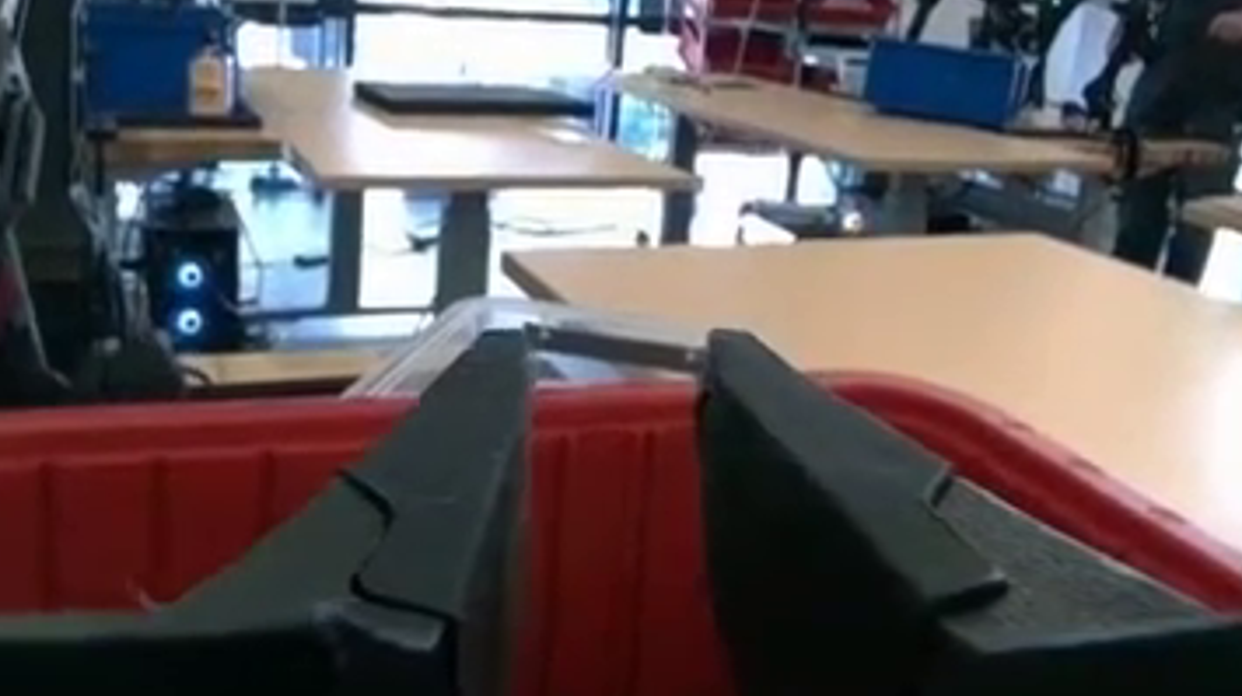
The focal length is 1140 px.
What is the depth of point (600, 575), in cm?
39.4
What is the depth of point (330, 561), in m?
0.063
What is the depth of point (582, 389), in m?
0.395
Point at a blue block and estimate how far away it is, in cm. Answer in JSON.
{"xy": [946, 85], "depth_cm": 322.1}
